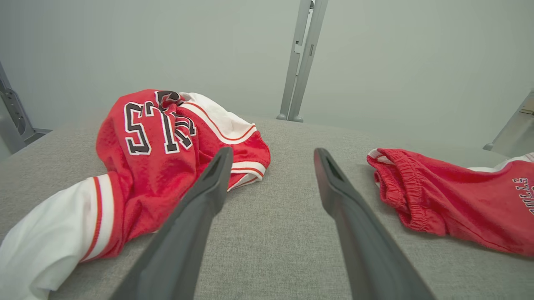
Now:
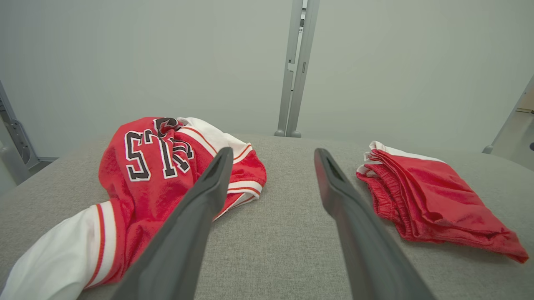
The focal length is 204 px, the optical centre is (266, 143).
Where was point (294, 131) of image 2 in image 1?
[297, 117]
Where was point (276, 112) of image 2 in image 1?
[280, 96]
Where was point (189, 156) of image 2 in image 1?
[192, 133]
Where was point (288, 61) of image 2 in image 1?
[295, 42]
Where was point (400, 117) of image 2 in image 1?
[405, 109]
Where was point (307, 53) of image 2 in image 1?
[316, 34]
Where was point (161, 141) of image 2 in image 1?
[163, 115]
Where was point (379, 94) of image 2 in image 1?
[386, 83]
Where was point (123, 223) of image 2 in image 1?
[121, 197]
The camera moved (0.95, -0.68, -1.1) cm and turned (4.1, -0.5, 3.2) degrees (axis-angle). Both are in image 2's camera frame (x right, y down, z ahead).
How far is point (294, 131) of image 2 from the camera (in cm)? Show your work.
In image 1: (297, 117)
Lens distortion: small
Without the rotation = (297, 117) rotated by (-4.1, 0.5, -3.2) degrees = (298, 130)
Shift in x = 298 - 294 = 4 px, too small to triangulate
Estimated depth ~ 82.5 cm
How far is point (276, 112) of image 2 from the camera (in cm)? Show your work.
In image 1: (280, 96)
Lens distortion: small
Without the rotation = (280, 96) rotated by (-4.1, 0.5, -3.2) degrees = (279, 110)
Shift in x = 279 - 276 = 3 px, too small to triangulate
Estimated depth ~ 78.2 cm
